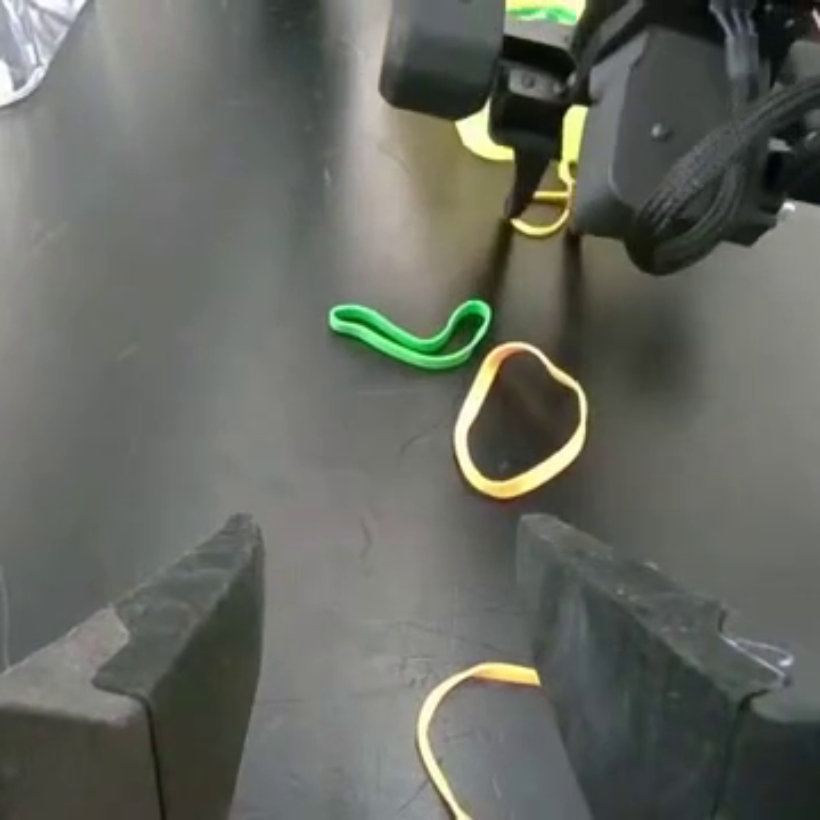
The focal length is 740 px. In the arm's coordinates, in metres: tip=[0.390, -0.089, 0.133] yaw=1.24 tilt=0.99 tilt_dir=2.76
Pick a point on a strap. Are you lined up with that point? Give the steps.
Strap: pixel (536, 477)
Spot straight below the gripper: (331, 751)
Gap right in the image ≈ 0.074 m
Gap up in the image ≈ 0.092 m
Image right, in the arm's axes = (cos(yaw), sin(yaw)) = (cos(1.24), sin(1.24)) = (0.325, 0.946)
Image up, in the arm's axes = (-sin(yaw), cos(yaw)) = (-0.946, 0.325)
Move = gap right × image right + gap up × image up = 0.074 × (0.325, 0.946) + 0.092 × (-0.946, 0.325) = (-0.063, 0.100) m
New position = tip + move = (0.390, -0.089) + (-0.063, 0.100) = (0.327, 0.011) m
Distance to move = √((-0.063)² + 0.100²) = 0.118 m
Lined up (within 0.02 m)? 0.118 ≥ 0.02, so no
